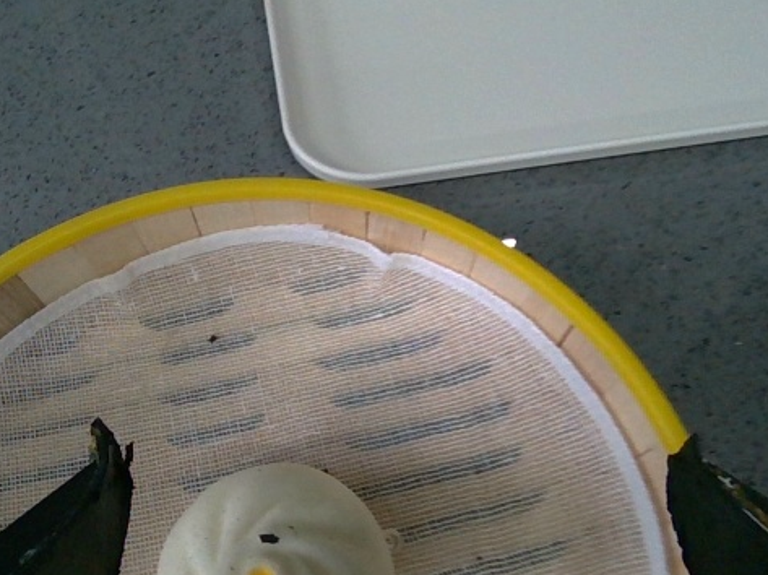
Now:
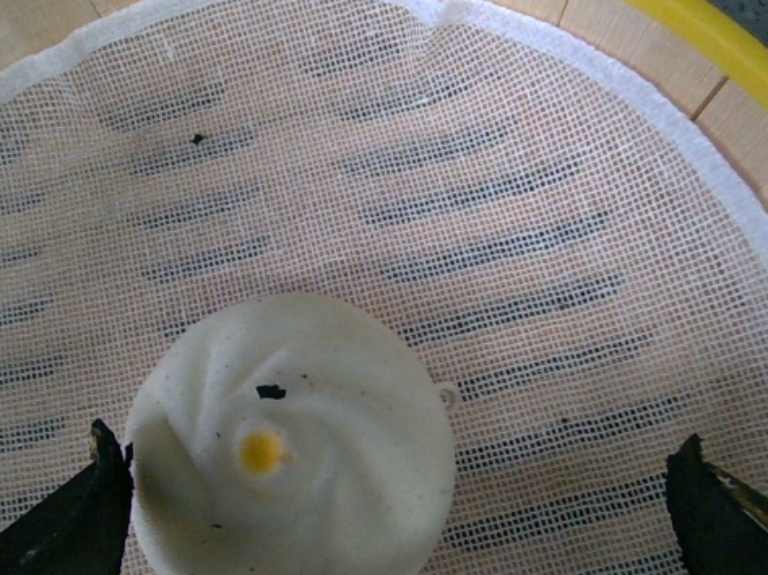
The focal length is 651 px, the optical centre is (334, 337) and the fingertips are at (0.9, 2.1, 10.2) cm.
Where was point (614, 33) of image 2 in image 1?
[505, 285]
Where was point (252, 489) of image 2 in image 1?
out of view
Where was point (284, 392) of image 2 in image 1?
[278, 538]
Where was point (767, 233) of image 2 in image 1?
[609, 425]
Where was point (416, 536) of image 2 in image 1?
out of view
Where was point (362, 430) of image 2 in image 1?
[331, 566]
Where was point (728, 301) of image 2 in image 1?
[591, 470]
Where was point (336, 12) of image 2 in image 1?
[317, 254]
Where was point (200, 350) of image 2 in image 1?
[218, 506]
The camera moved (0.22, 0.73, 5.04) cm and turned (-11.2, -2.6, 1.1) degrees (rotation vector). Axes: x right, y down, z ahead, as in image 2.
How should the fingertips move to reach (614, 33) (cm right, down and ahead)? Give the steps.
Same point in image 1: (505, 285)
Lens distortion: small
Corrected for the turn = (505, 285) rotated by (11.2, 2.6, -1.1) degrees = (542, 148)
Shift in y = 148 - 33 = 115 px
Pixels from centre = 148 - 337 = -189 px
Depth = (focal length * move down - pixels from centre * move ahead) / shift = (651 * 0.73 - (-189) * 5.04) / 115 = (475.23 - (-952.56)) / 115 = 1427.79 / 115 = 12.4 cm
Right of the camera = (x - centre x) * depth / focal length = (614 - 334) * 12.4 / 651 = 5.3 cm
Down from the camera = (y - centre y) * depth / focal length = (33 - 337) * 12.4 / 651 = -5.8 cm
Offset = (right, down, depth) - fingertips = (5.3, -5.8, 12.4) - (0.9, 2.1, 10.2) = (4.4, -7.9, 2.2) cm
Between the fingers? no
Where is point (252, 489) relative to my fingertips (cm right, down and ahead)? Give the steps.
Same point in image 1: out of view, so can't triangulate
Depth: about 9.1 cm
Right of the camera = (x - centre x) * depth / focal length = (252 - 334) * 9.1 / 651 = -1.1 cm
Down from the camera = (y - centre y) * depth / focal length = (489 - 337) * 9.1 / 651 = 2.1 cm
Offset = (right, down, depth) - fingertips = (-1.1, 2.1, 9.1) - (0.9, 2.1, 10.2) = (-2.0, 0.0, -1.1) cm
Between the fingers? maybe
